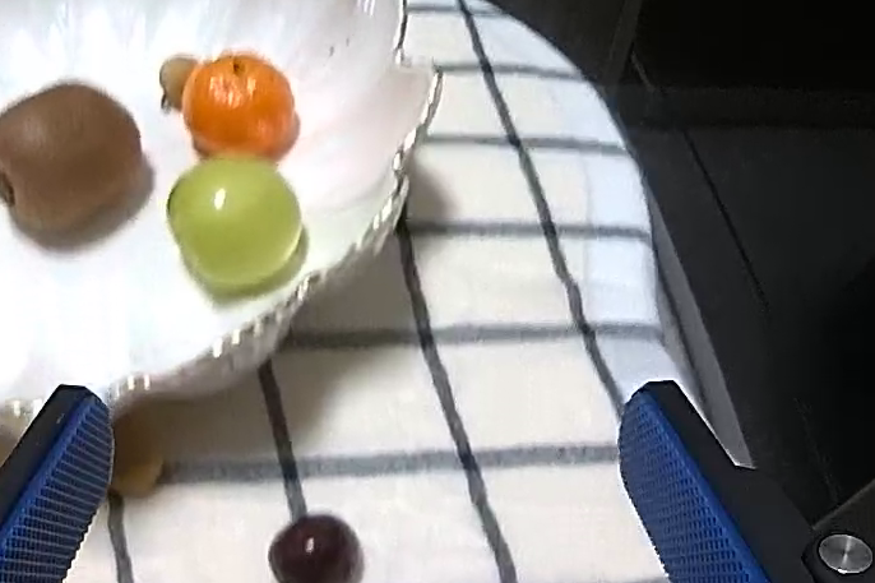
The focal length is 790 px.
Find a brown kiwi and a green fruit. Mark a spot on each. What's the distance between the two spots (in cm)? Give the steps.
Brown kiwi: pixel (65, 161), depth ≈ 28.6 cm
Green fruit: pixel (235, 218), depth ≈ 26.9 cm
Difference in the image plane ≈ 7.2 cm
Depth difference = 28.6 - 26.9 = 1.7 cm
Distance = √(difference in the image plane² + depth difference²) = √(7.2² + 1.7²) = 7.4 cm
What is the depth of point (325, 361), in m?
0.284
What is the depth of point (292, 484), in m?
0.250
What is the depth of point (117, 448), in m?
0.236
